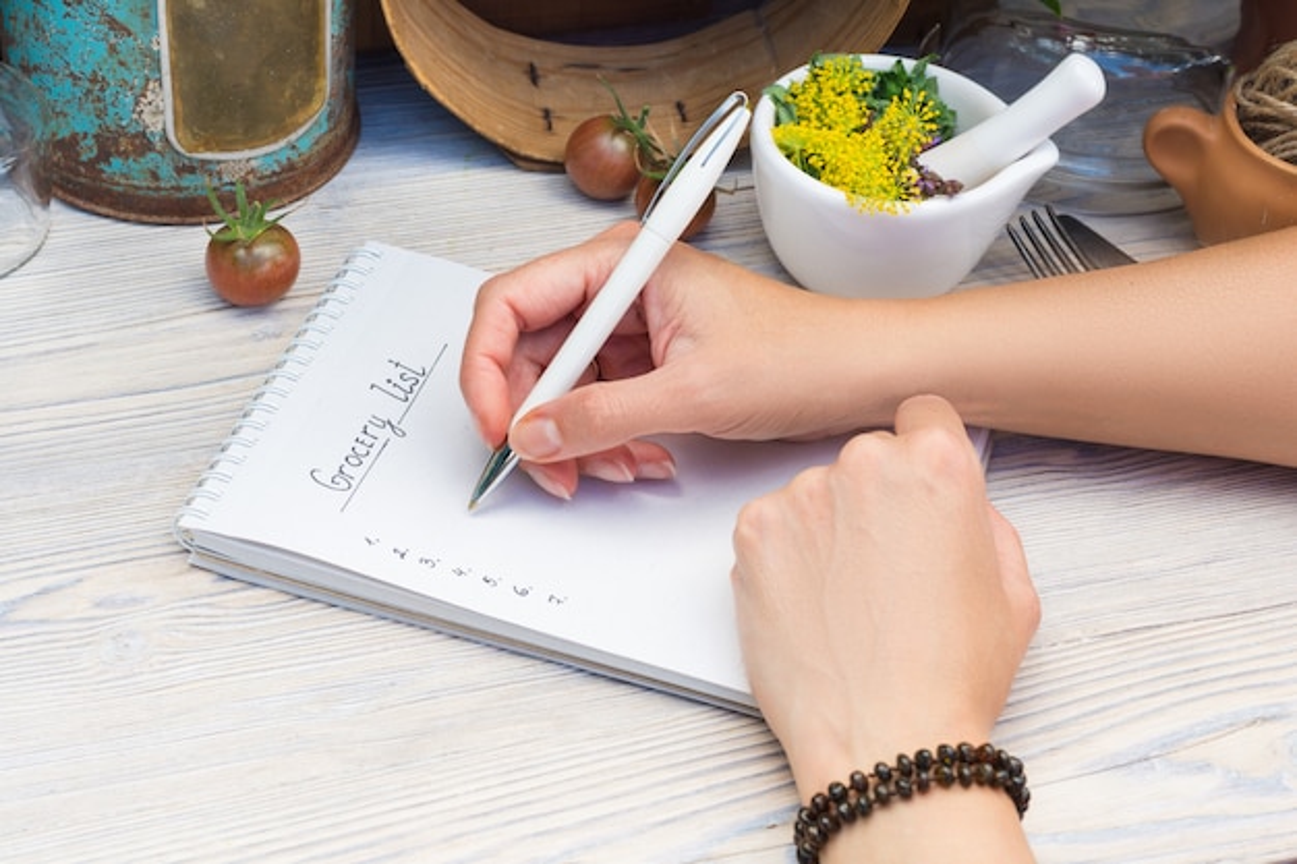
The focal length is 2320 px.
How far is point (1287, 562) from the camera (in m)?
0.674
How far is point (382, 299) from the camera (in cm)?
72.3
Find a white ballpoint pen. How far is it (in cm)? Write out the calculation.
Location: (635, 266)
Opposite edges: (469, 506), (746, 96)
Size in pixels = sqrt((746 - 469)^2 + (506 - 96)^2) = 495 px
Physical size: about 13.9 cm
Depth = focal length * physical size / size in pixels = 2320 * 13.9 / 495 = 65.1 cm
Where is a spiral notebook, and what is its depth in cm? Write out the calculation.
Location: (413, 473)
Opposite edges: (245, 411), (730, 610)
Size in pixels = sqrt((730 - 245)^2 + (610 - 411)^2) = 524 px
Physical size: about 14.8 cm
Depth = focal length * physical size / size in pixels = 2320 * 14.8 / 524 = 65.5 cm
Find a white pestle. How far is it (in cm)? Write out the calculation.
Location: (1020, 123)
Opposite edges: (939, 175), (1101, 71)
Size in pixels = sqrt((1101 - 939)^2 + (175 - 71)^2) = 193 px
Physical size: about 5.9 cm
Depth = focal length * physical size / size in pixels = 2320 * 5.9 / 193 = 70.9 cm
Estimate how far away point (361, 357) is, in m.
0.701
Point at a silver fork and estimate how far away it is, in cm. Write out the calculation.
Location: (1047, 245)
Opposite edges: (1020, 218), (1080, 272)
Size in pixels = sqrt((1080 - 1020)^2 + (272 - 218)^2) = 81 px
Physical size: about 2.7 cm
Depth = focal length * physical size / size in pixels = 2320 * 2.7 / 81 = 77.3 cm
